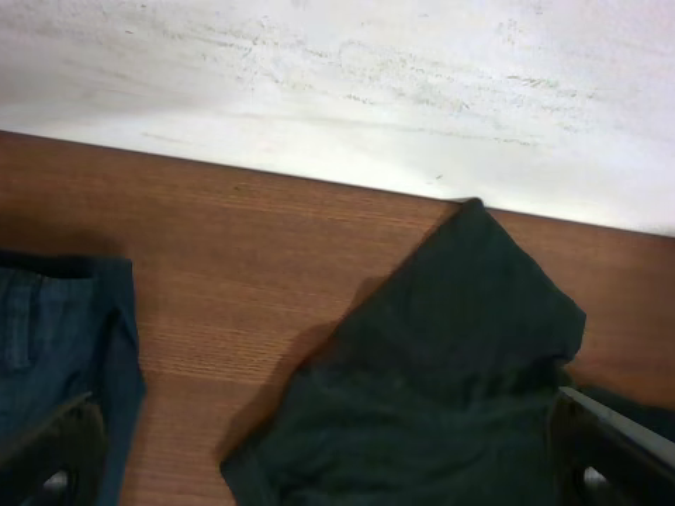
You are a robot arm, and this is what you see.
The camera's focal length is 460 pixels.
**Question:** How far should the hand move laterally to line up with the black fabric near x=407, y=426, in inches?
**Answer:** 2.1 to the right

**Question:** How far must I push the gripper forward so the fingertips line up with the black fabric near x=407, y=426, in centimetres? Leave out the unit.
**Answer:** 15.3

